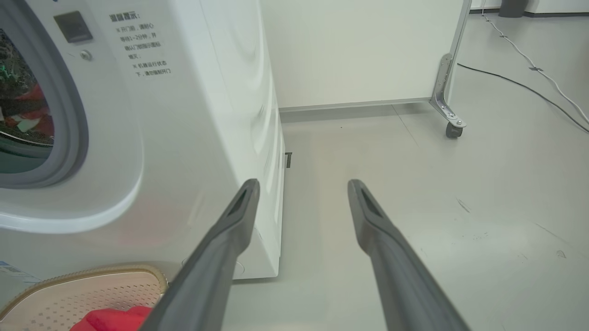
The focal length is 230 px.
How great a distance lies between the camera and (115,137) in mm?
229

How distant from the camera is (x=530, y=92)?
93.1 centimetres

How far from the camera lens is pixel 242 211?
0.271ft

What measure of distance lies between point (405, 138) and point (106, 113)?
30.87 inches

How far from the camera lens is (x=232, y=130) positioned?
9.40 inches

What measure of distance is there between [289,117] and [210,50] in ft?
2.430

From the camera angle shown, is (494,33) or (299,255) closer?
(299,255)

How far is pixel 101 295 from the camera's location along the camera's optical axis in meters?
0.366

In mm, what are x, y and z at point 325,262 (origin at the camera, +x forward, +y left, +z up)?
(460, -65, -202)

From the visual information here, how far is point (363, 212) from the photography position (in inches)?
3.38

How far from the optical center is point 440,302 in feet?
0.178

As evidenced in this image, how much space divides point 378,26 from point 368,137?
0.337 m

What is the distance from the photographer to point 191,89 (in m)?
0.180

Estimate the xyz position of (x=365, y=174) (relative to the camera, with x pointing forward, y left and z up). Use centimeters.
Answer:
(64.9, -20.6, -3.2)

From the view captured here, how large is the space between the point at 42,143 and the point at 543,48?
2251mm

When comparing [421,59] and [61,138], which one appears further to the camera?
[421,59]

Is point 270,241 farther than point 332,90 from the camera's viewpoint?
No
